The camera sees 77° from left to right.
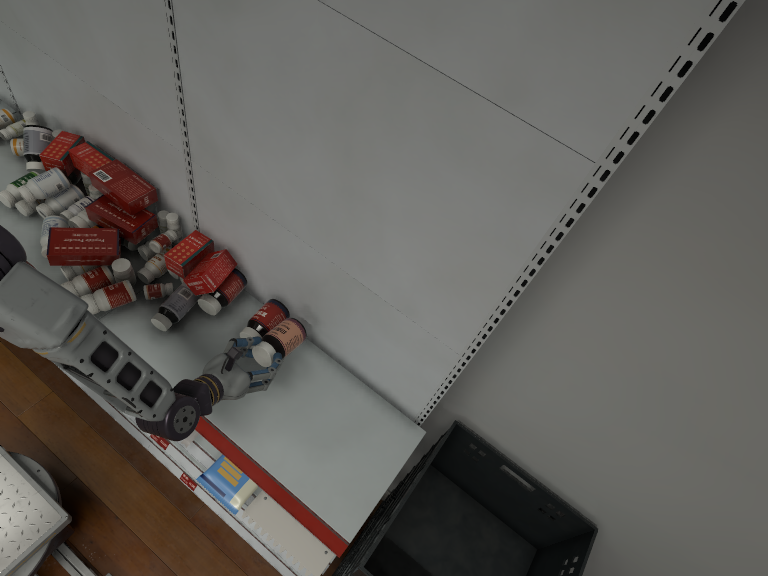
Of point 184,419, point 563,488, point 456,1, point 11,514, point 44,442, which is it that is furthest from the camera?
point 44,442

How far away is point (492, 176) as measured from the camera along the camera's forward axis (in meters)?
0.629

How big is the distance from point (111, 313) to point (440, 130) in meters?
0.909

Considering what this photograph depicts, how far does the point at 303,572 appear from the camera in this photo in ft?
4.598

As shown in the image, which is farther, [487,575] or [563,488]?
[487,575]

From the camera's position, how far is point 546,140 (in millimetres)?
559

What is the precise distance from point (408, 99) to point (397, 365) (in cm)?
58.1

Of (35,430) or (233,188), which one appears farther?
(35,430)

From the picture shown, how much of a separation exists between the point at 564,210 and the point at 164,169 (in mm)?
927

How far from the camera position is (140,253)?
1228 millimetres

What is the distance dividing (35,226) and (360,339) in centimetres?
88.7

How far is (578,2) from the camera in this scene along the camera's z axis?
1.513 feet

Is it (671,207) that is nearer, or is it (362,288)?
(671,207)

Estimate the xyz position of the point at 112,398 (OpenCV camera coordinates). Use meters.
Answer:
(-0.422, 0.172, 0.753)

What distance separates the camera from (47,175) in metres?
1.203

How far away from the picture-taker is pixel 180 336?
1.137 metres

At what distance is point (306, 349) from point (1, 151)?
1.030 m

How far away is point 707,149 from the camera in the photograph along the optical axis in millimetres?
583

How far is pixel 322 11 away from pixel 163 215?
791 millimetres

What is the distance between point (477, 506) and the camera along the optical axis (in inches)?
55.70

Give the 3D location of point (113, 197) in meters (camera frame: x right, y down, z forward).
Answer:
(-0.657, -0.220, 1.177)

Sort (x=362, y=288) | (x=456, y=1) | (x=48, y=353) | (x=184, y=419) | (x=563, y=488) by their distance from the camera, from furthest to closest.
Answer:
(x=563, y=488), (x=362, y=288), (x=184, y=419), (x=48, y=353), (x=456, y=1)

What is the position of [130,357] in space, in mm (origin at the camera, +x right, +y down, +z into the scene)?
(-370, 101, 707)
